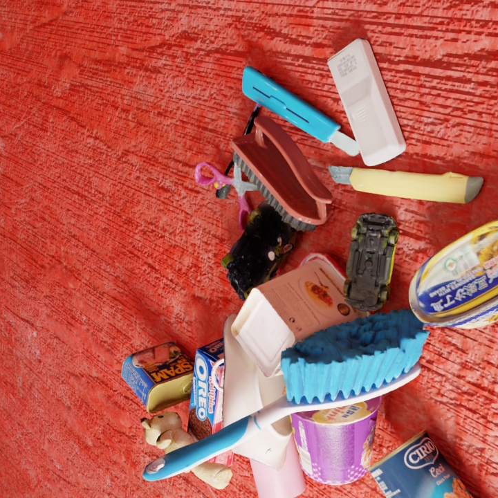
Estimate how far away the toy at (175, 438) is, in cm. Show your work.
Edges: (152, 417), (222, 489)
True span parallel to the image plane ≈ 14.3 cm
Span in pixels = sqrt((222 - 152)^2 + (489 - 417)^2) = 100 px
Focal length ≈ 630 px
Distance from the camera = focal length * true span / span in pixels = 630 * 14.3 / 100 = 90.1 cm
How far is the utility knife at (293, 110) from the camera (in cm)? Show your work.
Edges: (242, 77), (360, 151)
True span parallel to the image plane ≈ 15.8 cm
Span in pixels = sqrt((360 - 242)^2 + (151 - 77)^2) = 139 px
Distance from the camera = focal length * true span / span in pixels = 630 * 15.8 / 139 = 71.6 cm
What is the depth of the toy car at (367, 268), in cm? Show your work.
Edges: (378, 213), (362, 311)
True span parallel to the image plane ≈ 10.5 cm
Span in pixels = sqrt((378 - 362)^2 + (311 - 213)^2) = 99 px
Distance from the camera = focal length * true span / span in pixels = 630 * 10.5 / 99 = 66.8 cm
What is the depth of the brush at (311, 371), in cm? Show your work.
Edges: (142, 473), (420, 365)
True span parallel to the image plane ≈ 30.1 cm
Span in pixels = sqrt((420 - 142)^2 + (473 - 365)^2) = 298 px
Distance from the camera = focal length * true span / span in pixels = 630 * 30.1 / 298 = 63.6 cm
